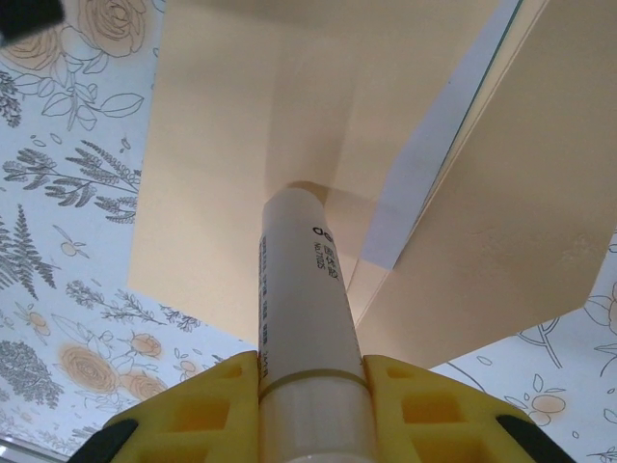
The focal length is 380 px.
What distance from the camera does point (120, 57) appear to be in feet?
0.452

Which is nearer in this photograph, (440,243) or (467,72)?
(467,72)

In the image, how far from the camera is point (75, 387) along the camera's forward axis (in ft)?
0.804

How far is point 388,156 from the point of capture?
12.9cm

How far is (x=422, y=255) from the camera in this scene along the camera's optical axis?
0.143 meters

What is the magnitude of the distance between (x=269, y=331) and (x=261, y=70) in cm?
8.7

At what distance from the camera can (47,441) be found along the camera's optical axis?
288 millimetres

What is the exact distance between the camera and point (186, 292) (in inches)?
7.19

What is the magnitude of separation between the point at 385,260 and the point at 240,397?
0.090 metres

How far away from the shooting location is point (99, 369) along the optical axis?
0.753 feet

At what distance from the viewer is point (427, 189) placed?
0.131 meters

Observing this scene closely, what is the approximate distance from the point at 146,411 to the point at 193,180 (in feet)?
0.341

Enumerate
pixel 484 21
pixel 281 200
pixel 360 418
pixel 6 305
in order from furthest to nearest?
pixel 6 305 → pixel 281 200 → pixel 484 21 → pixel 360 418

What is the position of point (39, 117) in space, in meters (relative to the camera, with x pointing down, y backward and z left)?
(-0.048, -0.158, 0.115)

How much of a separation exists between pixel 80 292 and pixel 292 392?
0.582 ft

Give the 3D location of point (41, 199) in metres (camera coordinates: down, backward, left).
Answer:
(-0.015, -0.178, 0.129)

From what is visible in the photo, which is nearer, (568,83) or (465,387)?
(465,387)

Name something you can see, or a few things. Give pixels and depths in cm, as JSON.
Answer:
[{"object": "glue stick", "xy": [294, 270], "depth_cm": 10.0}, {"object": "letter", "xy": [434, 145], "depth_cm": 12.4}]
